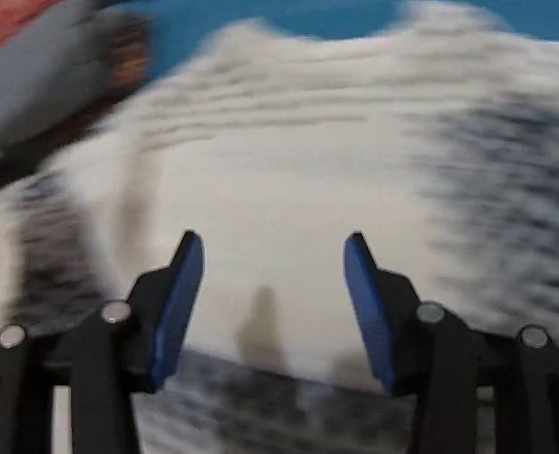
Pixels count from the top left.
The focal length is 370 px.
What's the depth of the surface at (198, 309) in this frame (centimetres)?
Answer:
19.0 cm
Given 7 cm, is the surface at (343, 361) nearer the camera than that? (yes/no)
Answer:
no
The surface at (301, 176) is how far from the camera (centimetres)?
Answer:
21.0 cm
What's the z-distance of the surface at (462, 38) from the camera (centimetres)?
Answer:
19.6 cm
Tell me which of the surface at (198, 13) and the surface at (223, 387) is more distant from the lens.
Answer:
the surface at (198, 13)
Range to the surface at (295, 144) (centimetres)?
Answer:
22.6 cm
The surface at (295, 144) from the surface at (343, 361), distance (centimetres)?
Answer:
13.5 cm
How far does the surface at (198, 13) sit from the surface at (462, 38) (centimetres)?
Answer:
40.8 cm
